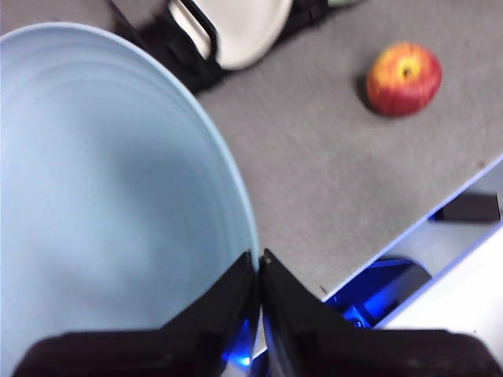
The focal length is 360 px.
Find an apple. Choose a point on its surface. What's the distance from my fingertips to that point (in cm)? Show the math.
Where the fingertips would meet: pixel (257, 261), depth ≈ 13.3 cm
Apple: pixel (404, 78), depth ≈ 35.7 cm
Ahead = object depth - fingertip depth = 35.7 - 13.3 = 22.4 cm
Right of the fingertips ≈ 14.6 cm
Down from the fingertips ≈ -13.7 cm
Straight-line distance = √(ahead² + right² + down²) = √(22.4² + 14.6² + (-13.7)²) = 30.0 cm
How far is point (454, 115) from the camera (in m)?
0.413
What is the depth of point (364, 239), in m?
0.369
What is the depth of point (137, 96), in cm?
16.1
